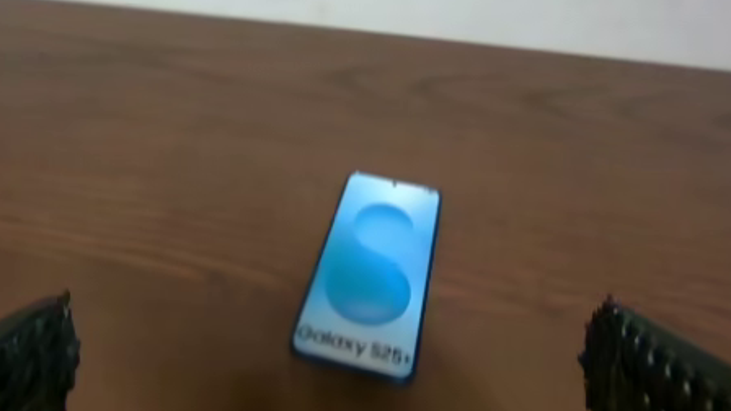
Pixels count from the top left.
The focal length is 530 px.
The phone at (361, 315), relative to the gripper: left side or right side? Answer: right
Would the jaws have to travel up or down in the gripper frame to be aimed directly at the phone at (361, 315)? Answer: down
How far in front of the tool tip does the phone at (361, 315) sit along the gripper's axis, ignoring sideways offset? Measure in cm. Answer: approx. 17.8 cm
